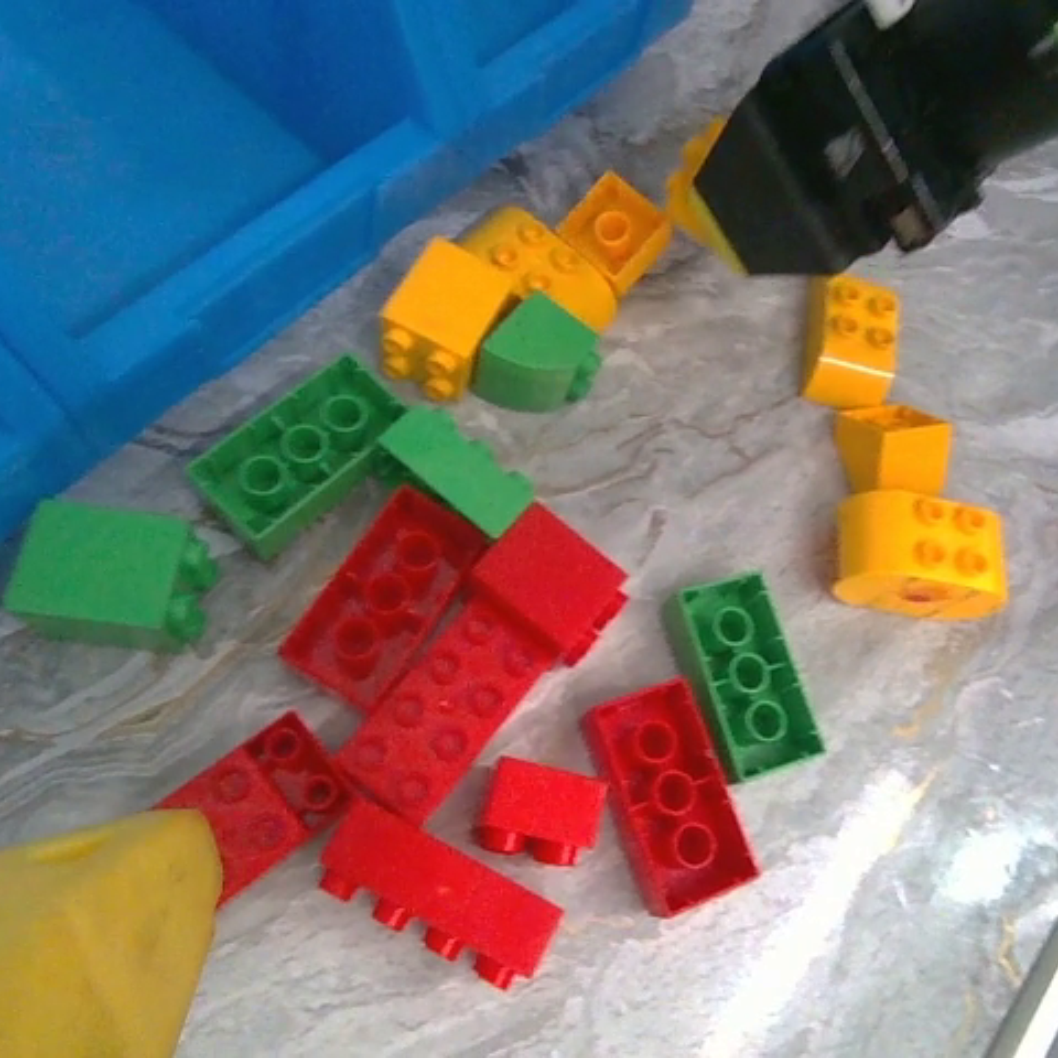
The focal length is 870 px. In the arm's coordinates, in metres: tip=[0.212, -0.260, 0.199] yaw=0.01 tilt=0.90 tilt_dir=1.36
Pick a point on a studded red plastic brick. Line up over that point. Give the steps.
Studded red plastic brick: pixel (424, 880)
Where the gripper would land: (491, 889)
Gap right in the image ≈ -0.017 m
Gap up in the image ≈ 0.002 m
Image right, in the arm's axes = (cos(yaw), sin(yaw)) = (cos(0.01), sin(0.01)) = (1.000, 0.010)
Image up, in the arm's axes = (-sin(yaw), cos(yaw)) = (-0.010, 1.000)
Move = gap right × image right + gap up × image up = -0.017 × (1.000, 0.010) + 0.002 × (-0.010, 1.000) = (-0.017, 0.002) m
New position = tip + move = (0.212, -0.260) + (-0.017, 0.002) = (0.195, -0.258) m
Distance to move = √((-0.017)² + 0.002²) = 0.017 m
Lined up before the move (within 0.02 m)? 0.017 < 0.02, so yes
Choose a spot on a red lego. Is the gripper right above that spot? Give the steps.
Red lego: pixel (541, 810)
Where the gripper would land: (491, 889)
Gap right in the image ≈ 0.012 m
Gap up in the image ≈ 0.021 m
Image right, in the arm's axes = (cos(yaw), sin(yaw)) = (cos(0.01), sin(0.01)) = (1.000, 0.010)
Image up, in the arm's axes = (-sin(yaw), cos(yaw)) = (-0.010, 1.000)
Move = gap right × image right + gap up × image up = 0.012 × (1.000, 0.010) + 0.021 × (-0.010, 1.000) = (0.012, 0.021) m
New position = tip + move = (0.212, -0.260) + (0.012, 0.021) = (0.224, -0.239) m
Distance to move = √(0.012² + 0.021²) = 0.024 m
Lined up (within 0.02 m)? 0.024 ≥ 0.02, so no
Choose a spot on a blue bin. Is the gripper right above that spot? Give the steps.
Blue bin: pixel (153, 177)
Where the gripper would land: (491, 889)
Gap right in the image ≈ -0.135 m
Gap up in the image ≈ 0.234 m
Image right, in the arm's axes = (cos(yaw), sin(yaw)) = (cos(0.01), sin(0.01)) = (1.000, 0.010)
Image up, in the arm's axes = (-sin(yaw), cos(yaw)) = (-0.010, 1.000)
Move = gap right × image right + gap up × image up = -0.135 × (1.000, 0.010) + 0.234 × (-0.010, 1.000) = (-0.137, 0.233) m
New position = tip + move = (0.212, -0.260) + (-0.137, 0.233) = (0.075, -0.027) m
Distance to move = √((-0.137)² + 0.233²) = 0.270 m
Lined up (within 0.02 m)? 0.270 ≥ 0.02, so no
